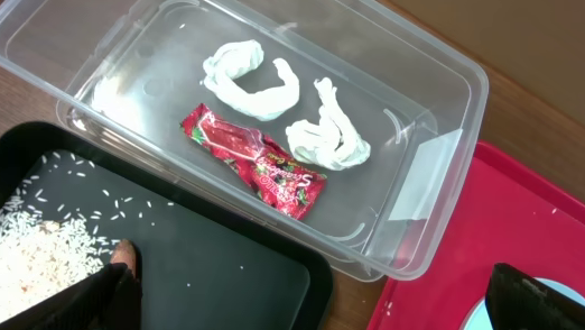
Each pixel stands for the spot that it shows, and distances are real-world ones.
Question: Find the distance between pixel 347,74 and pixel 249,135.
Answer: around 124 mm

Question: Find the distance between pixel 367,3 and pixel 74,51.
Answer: around 245 mm

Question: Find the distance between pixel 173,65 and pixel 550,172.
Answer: around 423 mm

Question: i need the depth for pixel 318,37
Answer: around 356 mm

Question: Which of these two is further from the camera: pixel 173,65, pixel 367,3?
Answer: pixel 173,65

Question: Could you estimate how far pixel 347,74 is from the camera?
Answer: around 371 mm

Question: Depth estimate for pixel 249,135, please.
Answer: around 328 mm

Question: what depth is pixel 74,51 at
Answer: around 309 mm

